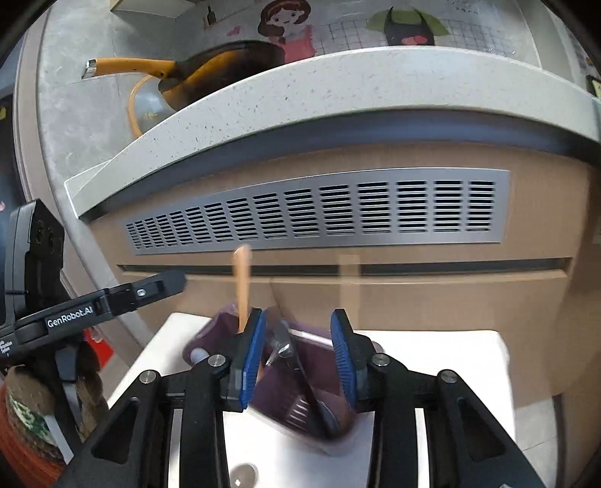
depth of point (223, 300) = 14.6 inches.
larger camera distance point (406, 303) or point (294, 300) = Point (294, 300).
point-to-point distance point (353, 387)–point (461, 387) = 1.5 inches.
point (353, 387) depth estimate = 2.7 inches.
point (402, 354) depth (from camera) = 10.1 inches.
